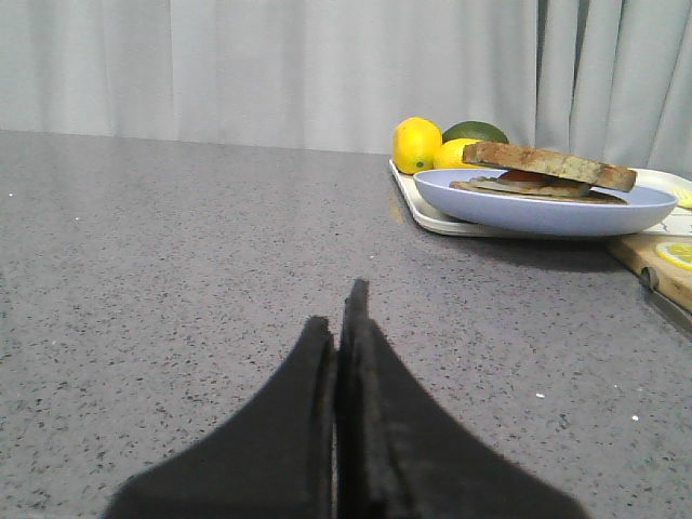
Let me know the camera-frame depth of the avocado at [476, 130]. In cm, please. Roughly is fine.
64 cm
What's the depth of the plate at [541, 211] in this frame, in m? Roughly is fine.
0.39 m
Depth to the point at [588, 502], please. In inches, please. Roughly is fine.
8 in
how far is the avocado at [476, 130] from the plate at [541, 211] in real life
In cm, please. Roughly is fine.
27 cm
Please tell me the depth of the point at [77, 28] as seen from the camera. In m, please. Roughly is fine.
0.70 m
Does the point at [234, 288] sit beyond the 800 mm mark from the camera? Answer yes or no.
No
